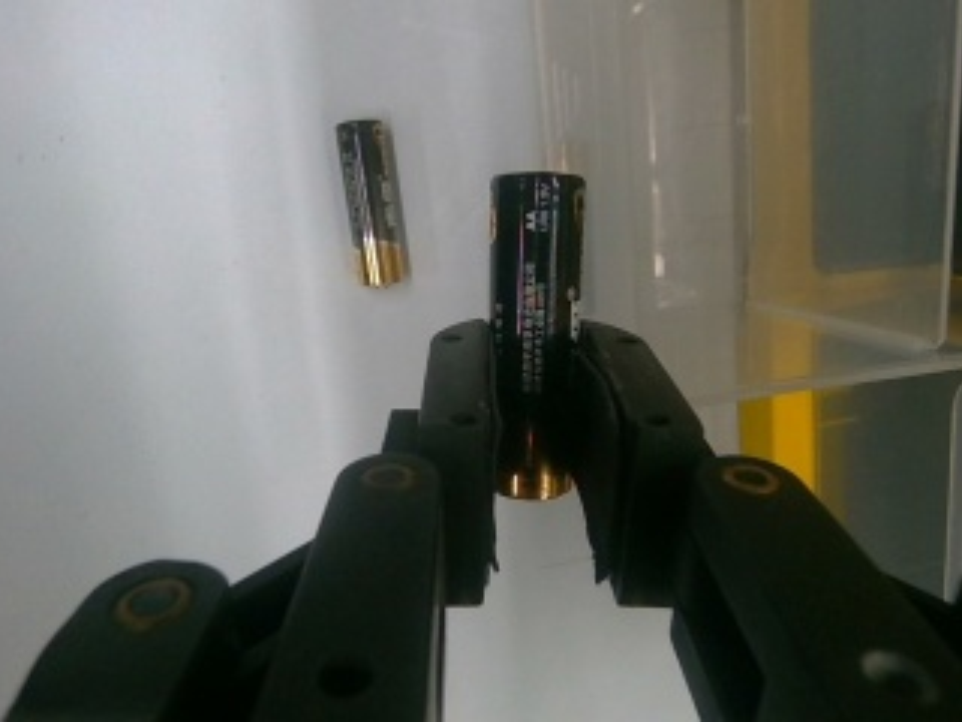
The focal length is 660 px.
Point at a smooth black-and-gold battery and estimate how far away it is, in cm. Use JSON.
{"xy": [362, 136], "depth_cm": 19.1}
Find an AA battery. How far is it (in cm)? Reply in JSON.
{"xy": [536, 200], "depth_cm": 10.4}
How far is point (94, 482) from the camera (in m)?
0.211
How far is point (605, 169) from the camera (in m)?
0.218
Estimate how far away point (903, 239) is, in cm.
17.3
